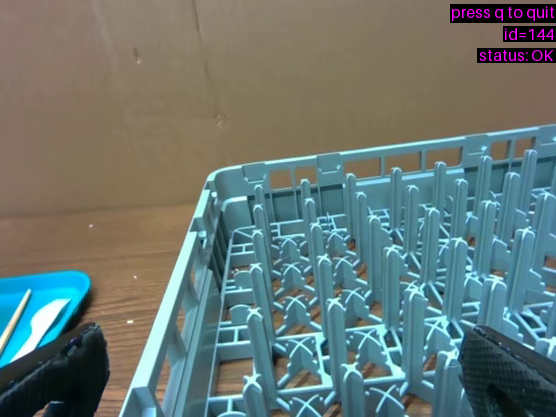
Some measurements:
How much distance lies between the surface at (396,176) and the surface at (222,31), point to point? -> Approximately 31.8 centimeters.
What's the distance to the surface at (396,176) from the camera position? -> Approximately 45.8 centimeters.
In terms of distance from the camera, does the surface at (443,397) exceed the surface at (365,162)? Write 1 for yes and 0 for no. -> 0
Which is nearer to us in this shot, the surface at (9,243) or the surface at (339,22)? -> The surface at (339,22).
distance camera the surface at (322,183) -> Approximately 48.4 centimeters.
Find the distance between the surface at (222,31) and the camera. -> Approximately 53.4 centimeters.
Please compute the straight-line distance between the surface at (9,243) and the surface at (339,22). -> Approximately 61.2 centimeters.
